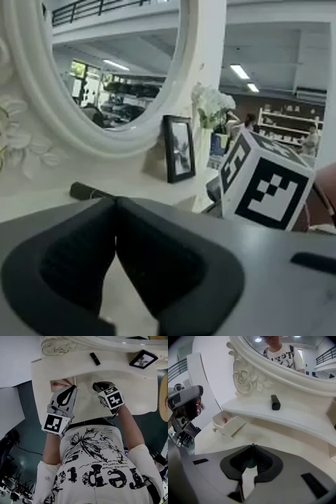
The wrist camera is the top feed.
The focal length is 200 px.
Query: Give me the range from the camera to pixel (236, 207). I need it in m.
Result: About 0.180 m.
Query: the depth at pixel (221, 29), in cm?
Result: 77.5 cm.
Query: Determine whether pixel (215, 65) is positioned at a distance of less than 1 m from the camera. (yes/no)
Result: Yes.
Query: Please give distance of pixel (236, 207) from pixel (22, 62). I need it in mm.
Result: About 268 mm apart.
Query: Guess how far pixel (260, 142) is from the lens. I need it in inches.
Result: I'd say 7.4 in.
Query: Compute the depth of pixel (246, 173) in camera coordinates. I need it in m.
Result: It's roughly 0.176 m from the lens.
